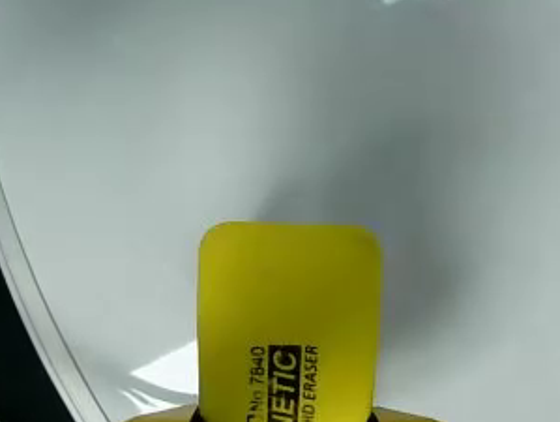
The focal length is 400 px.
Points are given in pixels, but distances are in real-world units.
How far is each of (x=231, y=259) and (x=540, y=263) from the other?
16.1 cm

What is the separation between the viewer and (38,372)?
0.158 m

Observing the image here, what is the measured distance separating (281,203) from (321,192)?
0.058ft

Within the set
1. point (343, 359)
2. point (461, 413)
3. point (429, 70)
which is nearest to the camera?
point (343, 359)

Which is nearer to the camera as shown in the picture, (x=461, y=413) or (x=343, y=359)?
(x=343, y=359)

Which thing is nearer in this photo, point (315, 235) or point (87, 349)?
point (315, 235)

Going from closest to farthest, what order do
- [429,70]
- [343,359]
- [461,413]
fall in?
[343,359]
[461,413]
[429,70]

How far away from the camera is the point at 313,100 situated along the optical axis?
6.84 inches

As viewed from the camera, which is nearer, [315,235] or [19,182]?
[315,235]

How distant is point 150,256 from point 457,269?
137 mm

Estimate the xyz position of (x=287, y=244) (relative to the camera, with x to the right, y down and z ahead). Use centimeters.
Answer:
(0.2, 0.8, 9.6)

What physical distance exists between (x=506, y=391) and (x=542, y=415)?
0.034 m

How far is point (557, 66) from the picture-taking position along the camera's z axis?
182mm

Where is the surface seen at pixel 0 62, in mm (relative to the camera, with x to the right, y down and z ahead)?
(-160, -89, 174)

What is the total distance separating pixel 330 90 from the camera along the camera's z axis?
17.5 cm

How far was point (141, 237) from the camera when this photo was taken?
0.164 m

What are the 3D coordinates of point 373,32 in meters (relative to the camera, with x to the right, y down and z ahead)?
(0.046, -0.089, 0.179)

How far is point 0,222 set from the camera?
16.3 cm

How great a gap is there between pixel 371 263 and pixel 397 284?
7.6cm

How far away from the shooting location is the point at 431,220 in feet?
0.552

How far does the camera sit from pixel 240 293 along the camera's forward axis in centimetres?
9.2

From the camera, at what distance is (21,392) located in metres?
0.157

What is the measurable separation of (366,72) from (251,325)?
5.31 inches
